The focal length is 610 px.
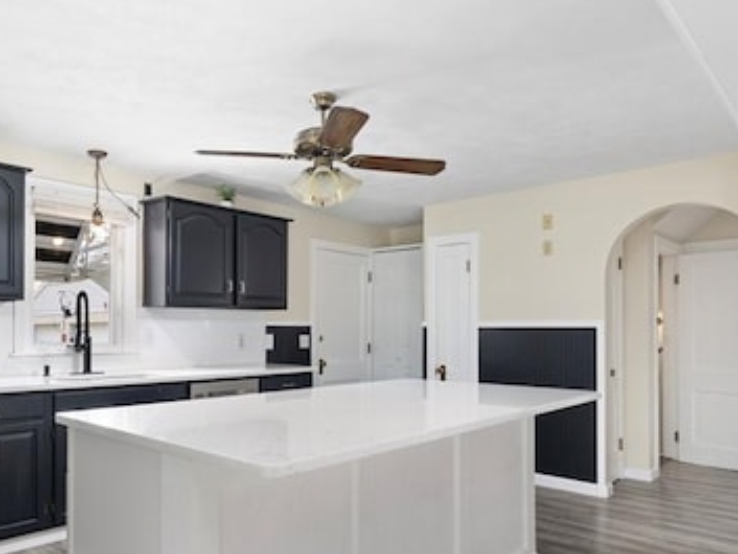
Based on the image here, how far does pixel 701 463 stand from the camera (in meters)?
6.00

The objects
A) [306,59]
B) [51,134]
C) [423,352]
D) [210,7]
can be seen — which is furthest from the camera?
[423,352]

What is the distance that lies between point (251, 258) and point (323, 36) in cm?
257

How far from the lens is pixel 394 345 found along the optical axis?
659cm

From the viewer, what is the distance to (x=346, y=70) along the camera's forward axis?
2.90 meters

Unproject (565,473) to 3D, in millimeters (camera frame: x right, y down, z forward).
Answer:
(1517, 1569, 5016)

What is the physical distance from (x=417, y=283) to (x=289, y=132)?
3.15 meters

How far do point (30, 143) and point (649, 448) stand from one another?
5.22 meters

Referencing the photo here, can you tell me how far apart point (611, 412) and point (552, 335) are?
796 mm

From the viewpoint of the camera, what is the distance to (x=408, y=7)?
7.89ft

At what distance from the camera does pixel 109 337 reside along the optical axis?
421cm

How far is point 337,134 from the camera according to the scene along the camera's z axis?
8.51ft

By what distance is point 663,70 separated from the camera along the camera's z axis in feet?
10.3

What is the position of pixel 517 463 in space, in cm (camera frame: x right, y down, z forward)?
(73, 95, 319)

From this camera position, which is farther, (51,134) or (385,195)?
(385,195)

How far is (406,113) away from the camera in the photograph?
3.50 meters

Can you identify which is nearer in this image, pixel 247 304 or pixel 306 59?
pixel 306 59

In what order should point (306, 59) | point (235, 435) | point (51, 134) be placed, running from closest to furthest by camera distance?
point (235, 435) < point (306, 59) < point (51, 134)

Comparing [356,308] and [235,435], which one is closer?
[235,435]

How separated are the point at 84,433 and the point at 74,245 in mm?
2484

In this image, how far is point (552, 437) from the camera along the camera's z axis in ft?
16.7

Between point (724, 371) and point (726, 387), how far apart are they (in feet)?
0.49

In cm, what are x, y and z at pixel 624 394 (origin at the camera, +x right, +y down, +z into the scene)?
(208, 100, 544)
